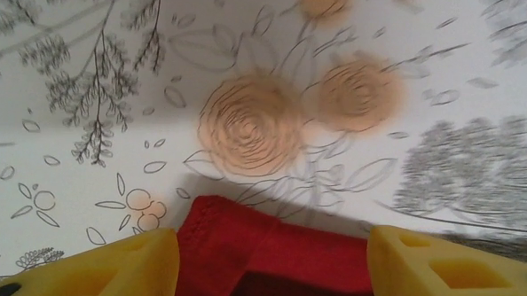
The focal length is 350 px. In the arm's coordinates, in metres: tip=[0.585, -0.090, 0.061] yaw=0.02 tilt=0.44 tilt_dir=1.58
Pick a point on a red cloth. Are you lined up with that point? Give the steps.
Red cloth: pixel (256, 270)
Where the gripper would land: (271, 203)
Error right in the picture ~ -0.006 m
Error up in the picture ~ -0.025 m
Picture right, in the arm's axes = (cos(yaw), sin(yaw)) = (cos(0.02), sin(0.02)) = (1.000, 0.020)
Picture up, in the arm's axes = (-sin(yaw), cos(yaw)) = (-0.020, 1.000)
Move = error right * picture right + error up * picture up = -0.006 * (1.000, 0.020) + (-0.025) * (-0.020, 1.000) = (-0.005, -0.025) m
Goal = tip + move = (0.585, -0.090) + (-0.005, -0.025) = (0.580, -0.115) m
Length of the move = sqrt((-0.005)**2 + (-0.025)**2) = 0.025 m
Lined up (within 0.02 m)? 0.025 >= 0.02, so no
